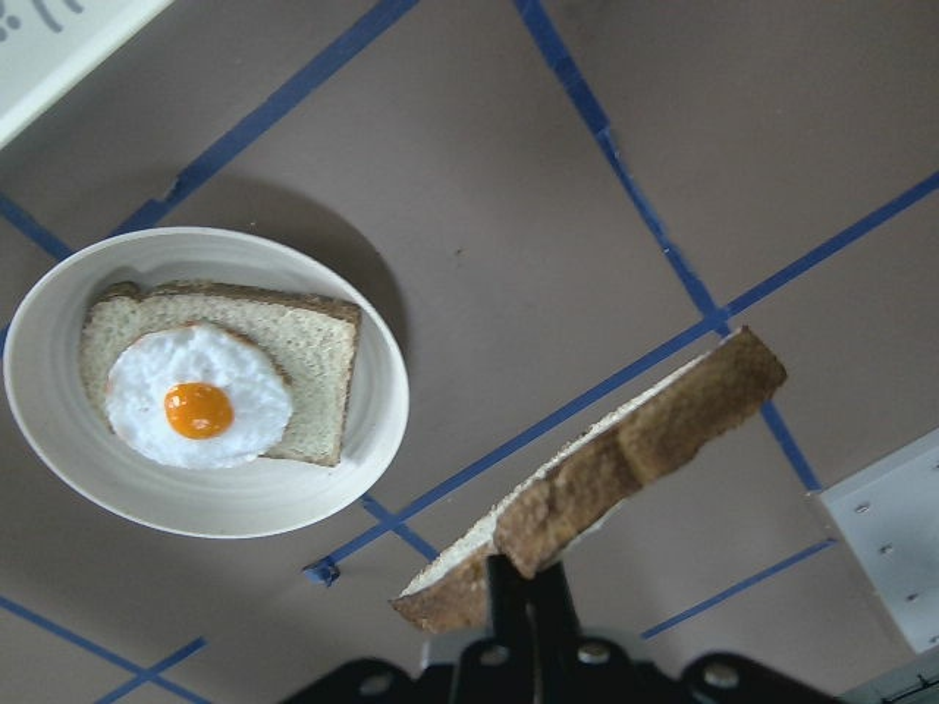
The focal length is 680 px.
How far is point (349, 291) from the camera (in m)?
0.325
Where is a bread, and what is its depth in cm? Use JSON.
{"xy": [653, 433], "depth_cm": 14.6}
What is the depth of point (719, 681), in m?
0.103
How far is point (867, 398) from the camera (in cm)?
44.9
